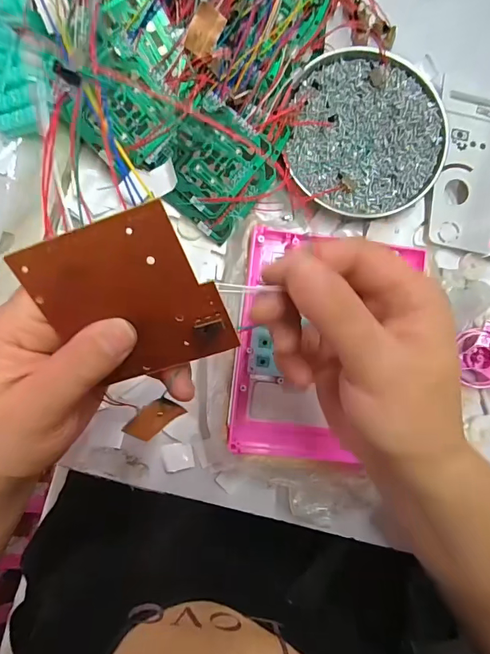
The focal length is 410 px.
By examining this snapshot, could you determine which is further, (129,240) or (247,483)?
(247,483)

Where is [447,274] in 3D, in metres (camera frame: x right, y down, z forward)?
(0.171, -0.045, 0.346)

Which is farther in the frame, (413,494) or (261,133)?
(261,133)

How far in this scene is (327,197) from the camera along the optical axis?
1.096 feet

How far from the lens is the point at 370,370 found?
16.3 centimetres

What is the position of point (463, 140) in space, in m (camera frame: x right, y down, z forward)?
(0.182, -0.155, 0.341)

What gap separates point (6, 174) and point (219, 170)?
0.538ft

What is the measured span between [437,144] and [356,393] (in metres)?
0.26

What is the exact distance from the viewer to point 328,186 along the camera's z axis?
13.32 inches

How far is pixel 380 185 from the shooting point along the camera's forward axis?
33.8 cm

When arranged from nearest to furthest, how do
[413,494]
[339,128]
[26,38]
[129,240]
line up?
1. [129,240]
2. [413,494]
3. [26,38]
4. [339,128]

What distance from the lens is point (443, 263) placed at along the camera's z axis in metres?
0.34

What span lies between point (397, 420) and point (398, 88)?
0.957ft

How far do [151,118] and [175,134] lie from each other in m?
0.02

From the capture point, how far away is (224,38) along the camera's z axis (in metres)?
0.29

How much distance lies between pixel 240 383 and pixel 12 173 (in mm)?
239

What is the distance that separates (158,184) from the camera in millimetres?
322

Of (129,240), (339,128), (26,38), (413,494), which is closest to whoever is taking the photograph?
(129,240)

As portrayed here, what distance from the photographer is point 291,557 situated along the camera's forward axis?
356 mm

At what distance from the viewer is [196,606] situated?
9.57 inches

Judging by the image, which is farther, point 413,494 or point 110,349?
point 413,494

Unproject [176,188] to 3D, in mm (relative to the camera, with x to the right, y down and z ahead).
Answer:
(-54, -108, 318)

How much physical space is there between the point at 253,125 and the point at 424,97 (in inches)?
5.74
